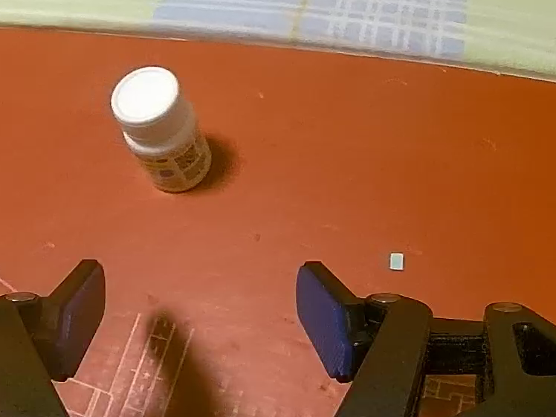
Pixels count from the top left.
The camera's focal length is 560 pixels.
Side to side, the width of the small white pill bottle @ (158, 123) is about 2.6 cm.
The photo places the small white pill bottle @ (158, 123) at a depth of 18.4 cm.
